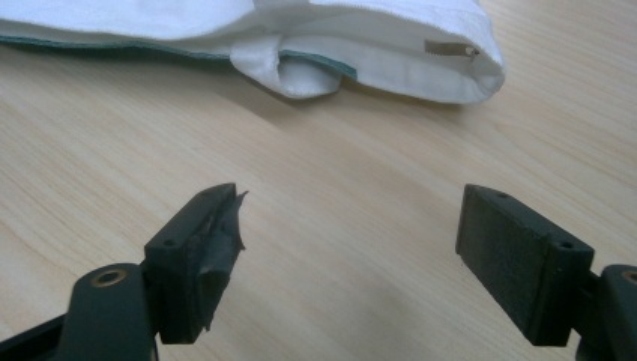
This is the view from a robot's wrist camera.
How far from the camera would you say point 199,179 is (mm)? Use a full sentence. In camera coordinates, point 199,179 has a depth of 149 mm.
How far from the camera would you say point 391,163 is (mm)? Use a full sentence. In camera coordinates, point 391,163 has a depth of 164 mm.
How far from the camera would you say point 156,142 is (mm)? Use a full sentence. In camera coordinates, point 156,142 has a depth of 157 mm.
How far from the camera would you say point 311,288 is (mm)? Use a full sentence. In camera coordinates, point 311,288 has a depth of 130 mm.
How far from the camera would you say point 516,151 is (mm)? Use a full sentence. In camera coordinates, point 516,151 has a depth of 176 mm.
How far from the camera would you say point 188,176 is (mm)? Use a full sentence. In camera coordinates, point 188,176 has a depth of 149 mm.
